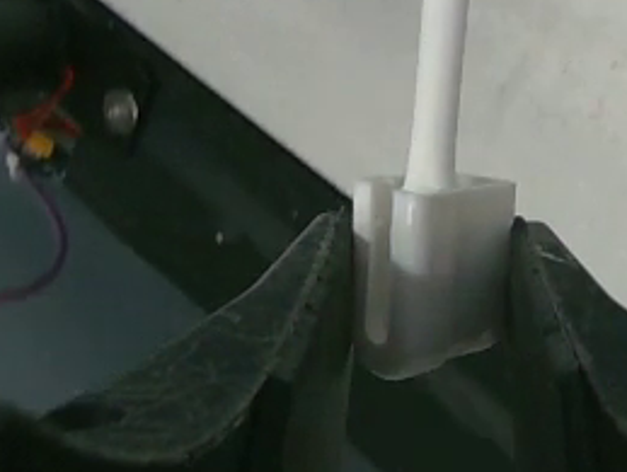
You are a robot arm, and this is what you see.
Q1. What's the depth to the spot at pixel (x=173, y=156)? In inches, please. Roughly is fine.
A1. From the lens, the spot at pixel (x=173, y=156) is about 25in away.

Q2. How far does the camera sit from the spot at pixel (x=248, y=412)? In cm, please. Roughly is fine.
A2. The camera sees the spot at pixel (x=248, y=412) at a depth of 7cm.

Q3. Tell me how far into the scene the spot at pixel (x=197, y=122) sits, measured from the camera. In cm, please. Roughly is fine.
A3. The estimated depth of the spot at pixel (x=197, y=122) from the camera is 60cm.

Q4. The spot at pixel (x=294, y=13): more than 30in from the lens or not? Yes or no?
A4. No

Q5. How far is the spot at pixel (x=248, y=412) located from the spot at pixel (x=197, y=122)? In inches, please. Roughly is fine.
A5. A straight line from the spot at pixel (x=248, y=412) to the spot at pixel (x=197, y=122) would be 21in long.

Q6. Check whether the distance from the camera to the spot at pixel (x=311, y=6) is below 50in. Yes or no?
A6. Yes

